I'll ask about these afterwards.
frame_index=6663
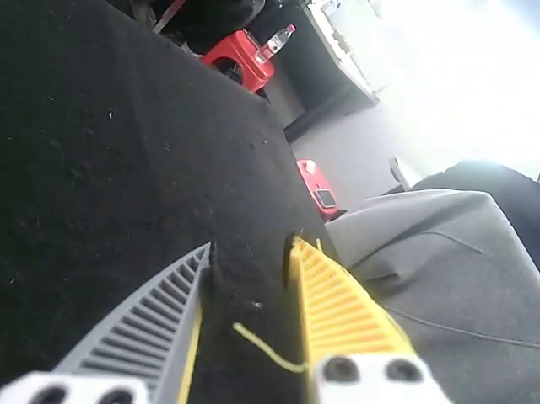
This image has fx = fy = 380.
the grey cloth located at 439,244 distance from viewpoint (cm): 61
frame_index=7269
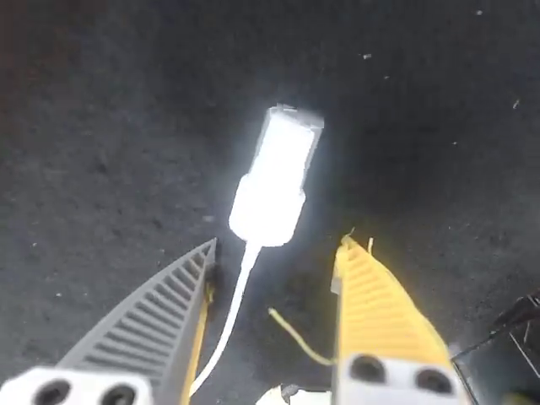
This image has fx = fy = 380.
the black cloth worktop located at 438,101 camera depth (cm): 13
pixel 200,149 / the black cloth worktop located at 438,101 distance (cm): 8
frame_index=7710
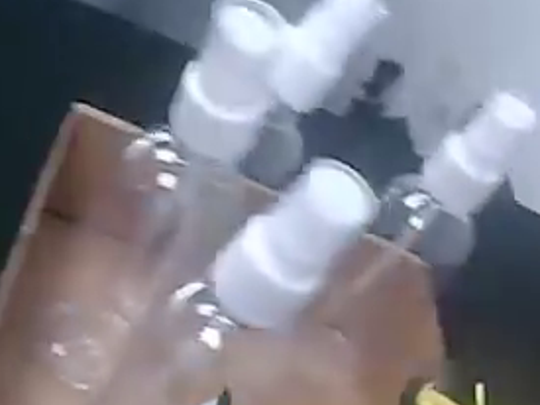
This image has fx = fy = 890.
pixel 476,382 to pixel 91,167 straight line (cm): 21
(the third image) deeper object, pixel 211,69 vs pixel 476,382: pixel 476,382
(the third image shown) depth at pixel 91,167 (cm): 35
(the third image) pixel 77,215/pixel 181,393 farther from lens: pixel 77,215
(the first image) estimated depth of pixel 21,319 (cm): 18
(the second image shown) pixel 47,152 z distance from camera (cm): 14
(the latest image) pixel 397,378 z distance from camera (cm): 35
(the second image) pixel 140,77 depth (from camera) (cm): 12
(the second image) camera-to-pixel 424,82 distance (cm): 13
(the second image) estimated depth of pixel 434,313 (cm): 18
